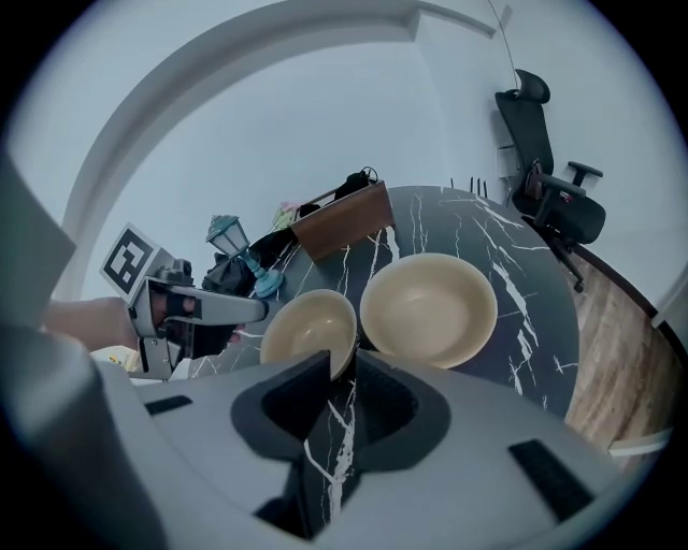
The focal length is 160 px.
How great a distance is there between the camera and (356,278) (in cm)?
26.3

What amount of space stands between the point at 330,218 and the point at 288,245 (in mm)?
240

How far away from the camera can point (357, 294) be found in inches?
9.30

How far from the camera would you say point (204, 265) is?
1.997 feet

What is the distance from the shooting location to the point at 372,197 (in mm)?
293

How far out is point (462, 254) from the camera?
20.7 cm

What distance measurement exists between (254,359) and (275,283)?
162 millimetres

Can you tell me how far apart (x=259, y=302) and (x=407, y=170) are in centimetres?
81.8

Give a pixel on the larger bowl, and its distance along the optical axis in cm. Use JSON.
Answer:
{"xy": [430, 310], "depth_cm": 16.1}

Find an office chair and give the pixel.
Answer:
(548,182)

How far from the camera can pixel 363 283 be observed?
0.248 metres

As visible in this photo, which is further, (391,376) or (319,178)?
(319,178)

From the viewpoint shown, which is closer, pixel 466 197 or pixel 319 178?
pixel 466 197

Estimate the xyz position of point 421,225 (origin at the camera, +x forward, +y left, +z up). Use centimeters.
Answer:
(29.6, -15.7, 9.5)

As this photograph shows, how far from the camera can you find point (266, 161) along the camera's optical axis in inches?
19.43

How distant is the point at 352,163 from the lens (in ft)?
1.932

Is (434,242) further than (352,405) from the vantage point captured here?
Yes

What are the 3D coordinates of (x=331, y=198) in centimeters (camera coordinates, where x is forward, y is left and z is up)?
(38.3, 2.8, 18.6)

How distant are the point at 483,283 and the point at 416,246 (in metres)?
0.153
